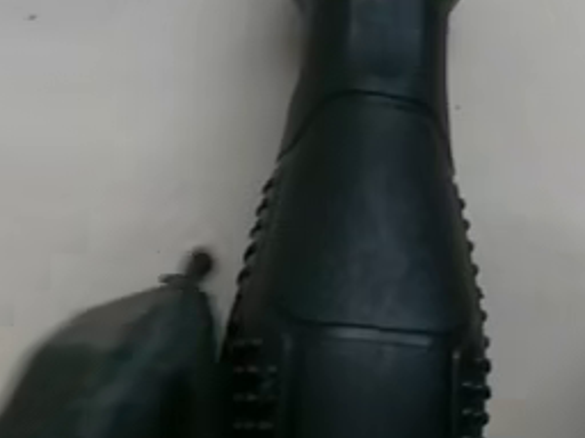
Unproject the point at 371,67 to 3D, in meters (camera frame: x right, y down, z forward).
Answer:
(0.008, -0.015, 0.092)

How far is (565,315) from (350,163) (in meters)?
0.033

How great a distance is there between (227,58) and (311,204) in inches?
1.31

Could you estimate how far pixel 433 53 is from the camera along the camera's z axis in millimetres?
96

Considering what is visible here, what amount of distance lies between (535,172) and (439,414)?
1.54 inches

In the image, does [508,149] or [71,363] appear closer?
[71,363]

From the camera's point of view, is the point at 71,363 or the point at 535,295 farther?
the point at 535,295

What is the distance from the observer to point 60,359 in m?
0.073

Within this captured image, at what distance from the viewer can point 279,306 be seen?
8.1 cm

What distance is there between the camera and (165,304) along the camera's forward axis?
8.5 cm

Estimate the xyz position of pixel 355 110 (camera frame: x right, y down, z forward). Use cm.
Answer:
(0.6, -1.1, 8.9)

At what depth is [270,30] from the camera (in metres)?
0.112

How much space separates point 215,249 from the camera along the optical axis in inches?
4.14

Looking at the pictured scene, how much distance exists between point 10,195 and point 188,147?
0.022 metres

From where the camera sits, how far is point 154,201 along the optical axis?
0.108 m

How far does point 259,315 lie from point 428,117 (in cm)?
2.7

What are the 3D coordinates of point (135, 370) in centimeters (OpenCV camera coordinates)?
(-1.2, 1.2, 7.2)

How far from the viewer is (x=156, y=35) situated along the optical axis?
0.114m

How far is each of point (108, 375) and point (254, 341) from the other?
0.016 meters

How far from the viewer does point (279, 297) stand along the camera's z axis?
0.267 ft
